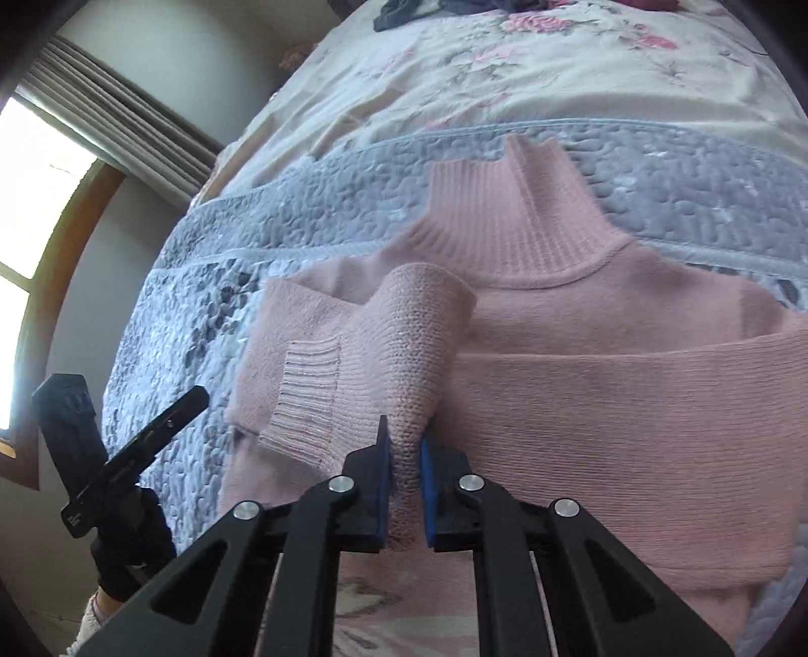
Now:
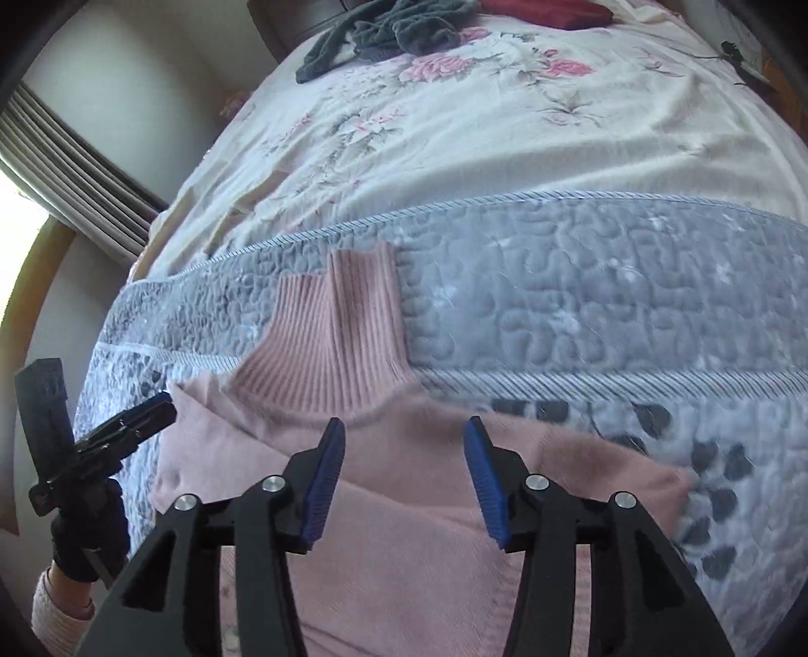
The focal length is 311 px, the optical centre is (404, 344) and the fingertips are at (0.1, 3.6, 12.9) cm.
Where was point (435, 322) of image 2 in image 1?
[622, 203]
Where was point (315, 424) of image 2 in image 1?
[518, 285]
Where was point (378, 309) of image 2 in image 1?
[566, 187]
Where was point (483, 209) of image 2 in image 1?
[634, 129]
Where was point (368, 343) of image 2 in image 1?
[565, 212]
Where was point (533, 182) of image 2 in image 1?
[665, 119]
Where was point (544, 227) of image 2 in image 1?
[687, 149]
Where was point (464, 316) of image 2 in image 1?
[647, 200]
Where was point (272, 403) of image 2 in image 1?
[458, 265]
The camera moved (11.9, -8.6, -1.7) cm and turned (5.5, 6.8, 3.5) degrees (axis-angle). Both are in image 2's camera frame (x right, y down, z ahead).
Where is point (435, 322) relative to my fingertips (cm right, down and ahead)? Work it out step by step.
In image 1: (622, 203)
Lens distortion: too large to triangulate
Depth ≈ 22.4 cm
Right of the camera = (x - centre x) · depth / focal length = (435 - 404) · 22.4 / 311 = 2.2 cm
Down from the camera = (y - centre y) · depth / focal length = (322 - 344) · 22.4 / 311 = -1.6 cm
From the fingertips = (right, down, depth) - fingertips = (2.2, -1.6, 22.4) - (0.1, 3.6, 12.9) = (2.1, -5.2, 9.5) cm
Is that point where the fingertips would close? no
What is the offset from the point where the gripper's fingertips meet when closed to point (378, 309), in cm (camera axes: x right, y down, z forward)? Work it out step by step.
In image 1: (566, 187)
Lens distortion: too large to triangulate
Depth ≈ 23.9 cm
Right of the camera = (x - centre x) · depth / focal length = (378 - 404) · 23.9 / 311 = -2.0 cm
Down from the camera = (y - centre y) · depth / focal length = (309 - 344) · 23.9 / 311 = -2.7 cm
From the fingertips = (right, down, depth) - fingertips = (-2.0, -2.7, 23.9) - (0.1, 3.6, 12.9) = (-2.1, -6.3, 11.0) cm
Is that point where the fingertips would close? no
